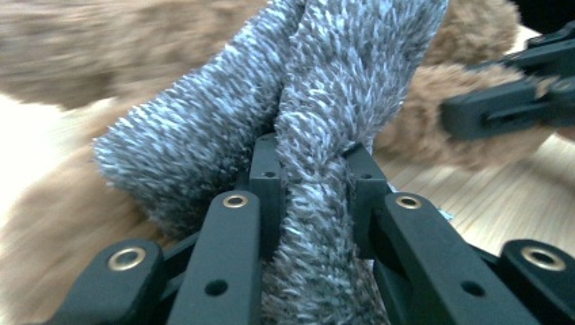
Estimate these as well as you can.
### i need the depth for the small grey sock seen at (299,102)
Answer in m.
Looks like 0.090 metres.

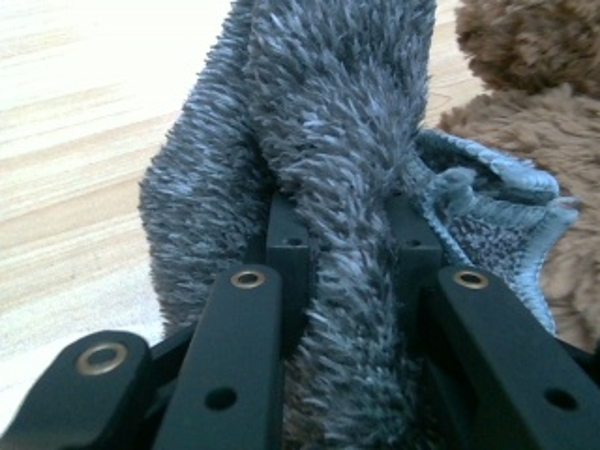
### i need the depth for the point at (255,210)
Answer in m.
Looks like 0.119 metres.

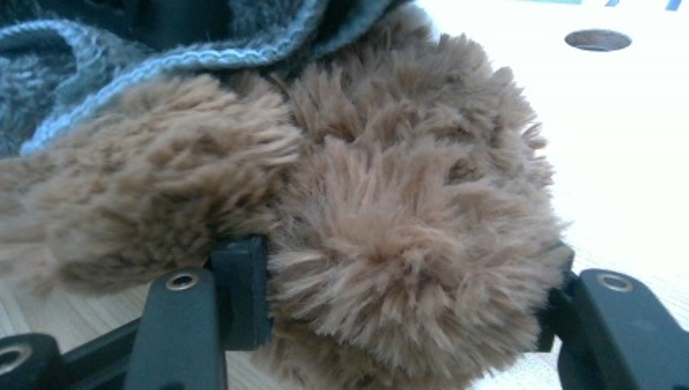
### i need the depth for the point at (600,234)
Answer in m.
Looks like 0.170 metres.

